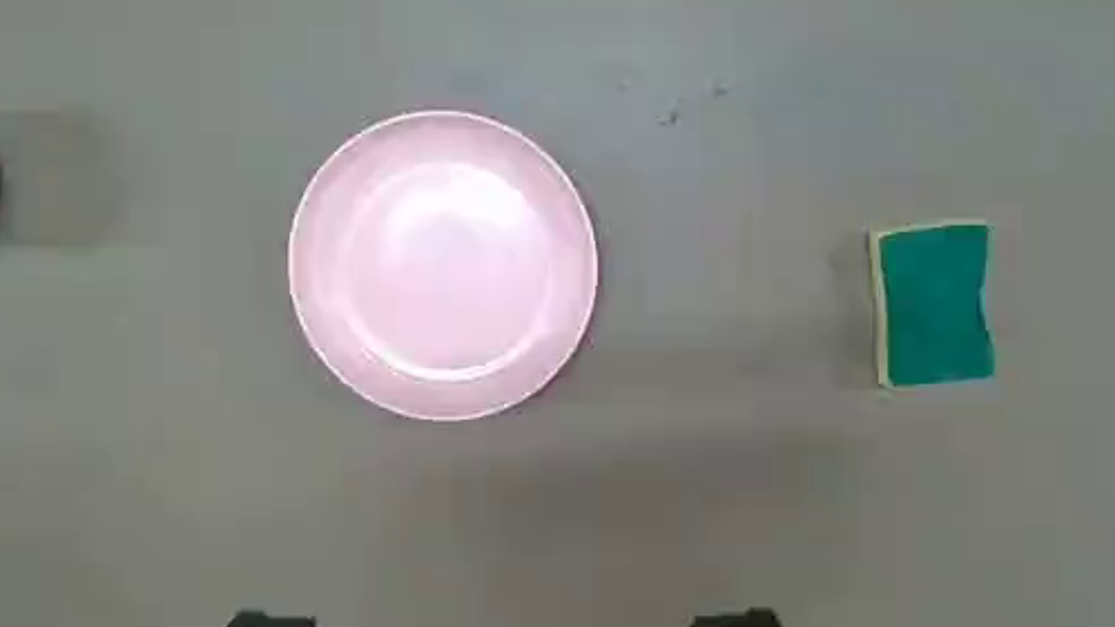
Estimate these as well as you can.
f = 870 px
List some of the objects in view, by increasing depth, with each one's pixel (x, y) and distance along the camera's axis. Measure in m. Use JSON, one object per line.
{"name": "green sponge", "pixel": [926, 280], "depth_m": 0.548}
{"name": "pink plate", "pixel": [442, 264], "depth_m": 0.572}

